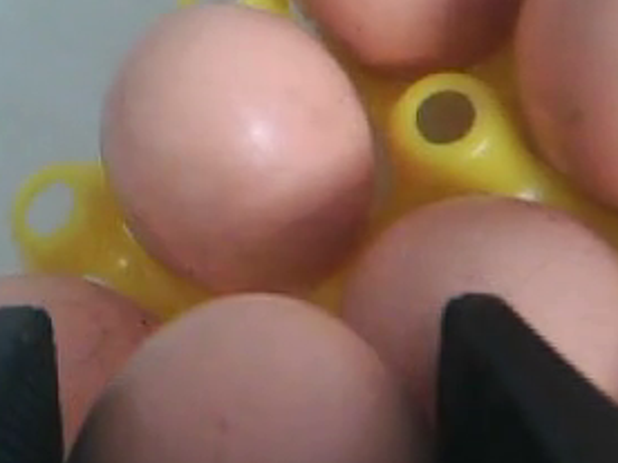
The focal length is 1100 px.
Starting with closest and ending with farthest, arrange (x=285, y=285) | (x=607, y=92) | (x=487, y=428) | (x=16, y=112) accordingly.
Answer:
1. (x=487, y=428)
2. (x=607, y=92)
3. (x=285, y=285)
4. (x=16, y=112)

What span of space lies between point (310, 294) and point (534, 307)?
4.7 centimetres

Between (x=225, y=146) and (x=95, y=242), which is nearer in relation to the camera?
(x=225, y=146)

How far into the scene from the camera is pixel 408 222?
0.150 metres

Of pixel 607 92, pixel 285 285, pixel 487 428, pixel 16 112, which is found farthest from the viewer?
pixel 16 112

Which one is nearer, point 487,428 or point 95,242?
point 487,428

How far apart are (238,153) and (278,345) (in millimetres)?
48

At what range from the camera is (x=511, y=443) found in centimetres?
9.9

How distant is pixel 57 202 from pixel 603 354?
9.6 centimetres

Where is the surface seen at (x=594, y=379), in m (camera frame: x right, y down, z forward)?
(0.033, 0.017, 0.136)

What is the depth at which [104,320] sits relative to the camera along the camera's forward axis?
0.160m

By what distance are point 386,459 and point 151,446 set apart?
22 millimetres

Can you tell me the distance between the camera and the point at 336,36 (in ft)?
0.592

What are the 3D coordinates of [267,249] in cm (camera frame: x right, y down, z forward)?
(-0.6, 0.3, 16.4)

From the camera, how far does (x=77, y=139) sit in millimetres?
245

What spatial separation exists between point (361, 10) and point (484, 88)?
0.023 meters

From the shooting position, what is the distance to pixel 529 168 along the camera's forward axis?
168 mm

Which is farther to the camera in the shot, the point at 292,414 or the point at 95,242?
the point at 95,242

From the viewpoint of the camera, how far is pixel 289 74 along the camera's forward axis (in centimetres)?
16.1

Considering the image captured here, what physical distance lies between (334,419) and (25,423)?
29 mm

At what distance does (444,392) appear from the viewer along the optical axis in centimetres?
11.9

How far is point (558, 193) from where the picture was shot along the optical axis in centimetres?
16.9

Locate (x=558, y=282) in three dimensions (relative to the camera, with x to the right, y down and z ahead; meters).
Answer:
(0.030, 0.006, 0.138)
